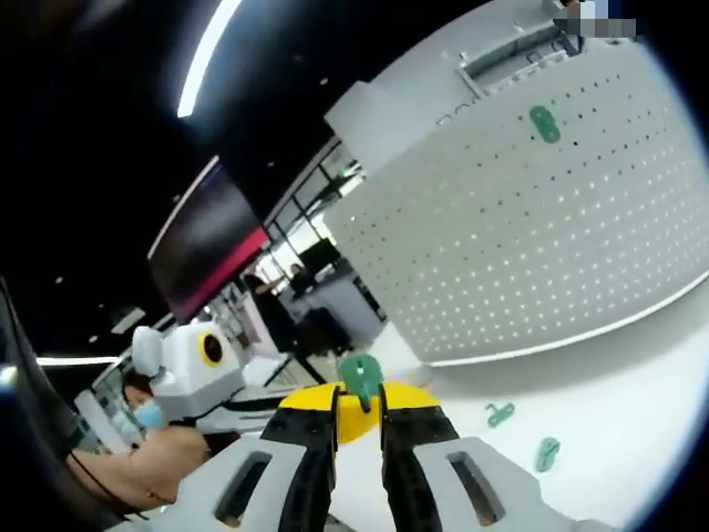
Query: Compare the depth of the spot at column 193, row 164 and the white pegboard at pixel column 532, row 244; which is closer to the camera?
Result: The white pegboard at pixel column 532, row 244.
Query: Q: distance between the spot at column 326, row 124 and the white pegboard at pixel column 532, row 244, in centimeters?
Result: About 349.2 cm.
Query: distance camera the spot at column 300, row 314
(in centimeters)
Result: About 312.5 cm.
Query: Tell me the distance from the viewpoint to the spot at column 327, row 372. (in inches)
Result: About 95.6 in.
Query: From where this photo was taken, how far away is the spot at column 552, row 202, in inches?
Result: About 7.7 in.
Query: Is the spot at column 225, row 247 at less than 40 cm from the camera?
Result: No.
